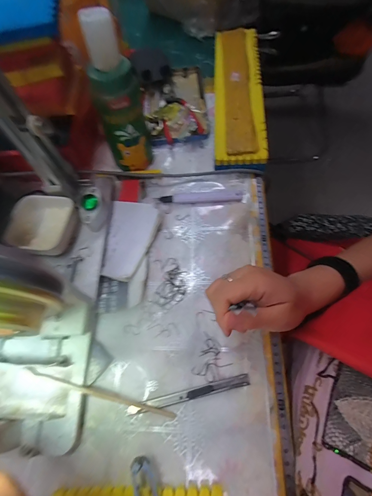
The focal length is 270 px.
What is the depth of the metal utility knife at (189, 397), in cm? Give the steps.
Edges: (127, 412), (249, 378)
Physical size across the line of sight: about 13.8 cm
Size in pixels = sqrt((249 - 127)^2 + (412 - 378)^2) = 127 px
Depth = focal length * physical size / size in pixels = 270 * 13.8 / 127 = 29.3 cm
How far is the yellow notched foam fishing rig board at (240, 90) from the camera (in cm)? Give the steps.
Edges: (239, 28), (241, 166)
Physical size across the line of sight: about 23.8 cm
Size in pixels = sqrt((241 - 239)^2 + (166 - 28)^2) = 138 px
Depth = focal length * physical size / size in pixels = 270 * 23.8 / 138 = 46.6 cm
